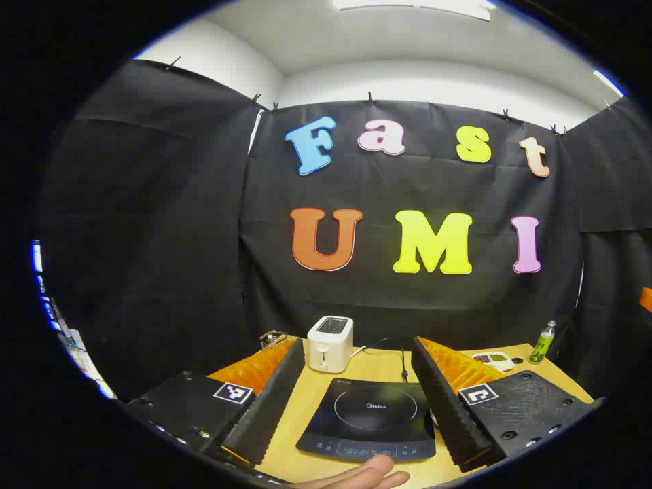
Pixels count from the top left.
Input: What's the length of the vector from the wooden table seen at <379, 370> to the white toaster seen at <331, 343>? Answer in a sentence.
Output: The Euclidean distance from the wooden table seen at <379, 370> to the white toaster seen at <331, 343> measures 22.9 centimetres.
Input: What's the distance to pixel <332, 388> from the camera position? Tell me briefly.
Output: The camera sees pixel <332, 388> at a depth of 44.9 centimetres.
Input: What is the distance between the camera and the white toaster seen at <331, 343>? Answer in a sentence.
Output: The distance between the camera and the white toaster seen at <331, 343> comes out to 56.5 centimetres.
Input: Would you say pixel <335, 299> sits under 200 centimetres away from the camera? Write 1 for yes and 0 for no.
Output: 1
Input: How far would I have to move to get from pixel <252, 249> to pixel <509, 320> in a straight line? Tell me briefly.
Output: The estimated distance from pixel <509, 320> to pixel <252, 249> is 127.2 centimetres.
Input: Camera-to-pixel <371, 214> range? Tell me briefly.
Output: Pixel <371, 214> has a depth from the camera of 90.2 centimetres.
